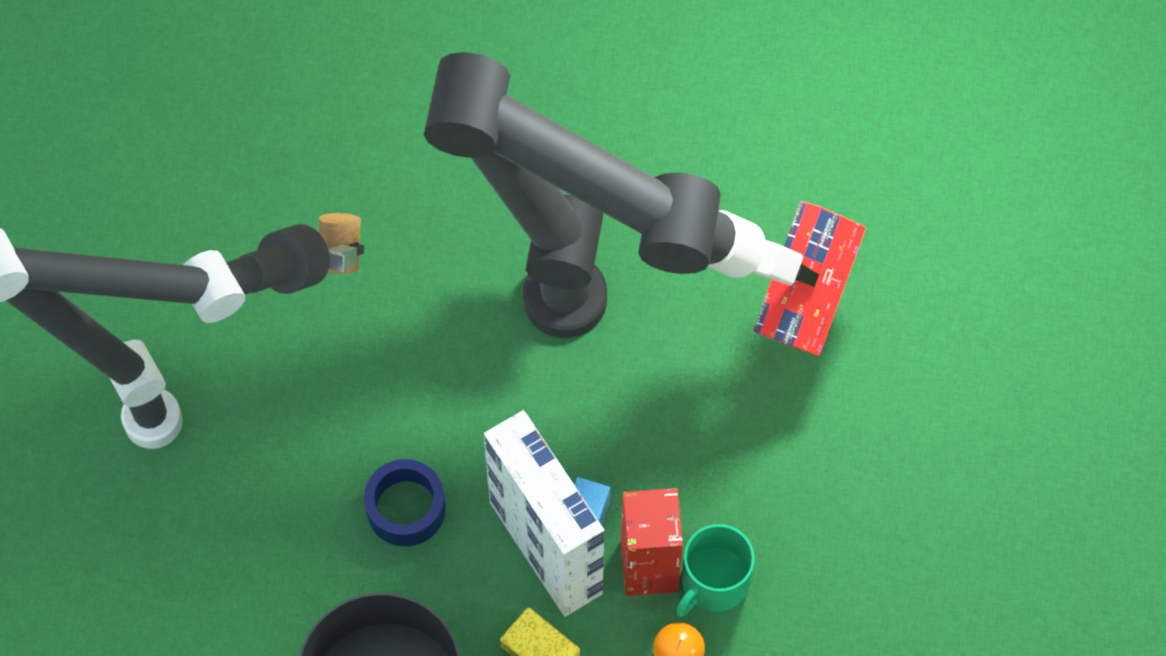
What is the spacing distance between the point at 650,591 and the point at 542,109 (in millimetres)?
714

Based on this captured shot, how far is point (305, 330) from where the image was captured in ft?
11.475

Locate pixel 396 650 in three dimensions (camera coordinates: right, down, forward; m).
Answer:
(-0.236, 0.407, 3.318)

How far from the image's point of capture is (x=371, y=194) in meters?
3.578

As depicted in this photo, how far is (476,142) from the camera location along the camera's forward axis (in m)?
3.029

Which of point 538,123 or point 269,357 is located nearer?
point 538,123

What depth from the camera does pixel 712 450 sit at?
343.0cm

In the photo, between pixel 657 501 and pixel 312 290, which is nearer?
pixel 657 501

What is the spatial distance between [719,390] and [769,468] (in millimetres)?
127

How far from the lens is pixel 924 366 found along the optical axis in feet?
11.410

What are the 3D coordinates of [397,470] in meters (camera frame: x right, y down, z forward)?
(-0.238, 0.183, 3.372)

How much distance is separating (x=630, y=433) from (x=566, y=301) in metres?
0.191

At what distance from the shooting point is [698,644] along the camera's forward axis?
3.273 m

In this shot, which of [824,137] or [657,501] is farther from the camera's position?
[824,137]

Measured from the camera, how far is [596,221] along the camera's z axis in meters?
3.334

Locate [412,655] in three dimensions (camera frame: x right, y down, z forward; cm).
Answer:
(-21.5, 41.3, 331.5)

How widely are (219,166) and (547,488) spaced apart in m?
0.763

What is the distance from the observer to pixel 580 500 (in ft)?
10.290

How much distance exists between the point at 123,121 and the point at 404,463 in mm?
661

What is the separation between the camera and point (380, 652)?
3.317 m

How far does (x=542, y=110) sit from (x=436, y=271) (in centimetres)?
28.3
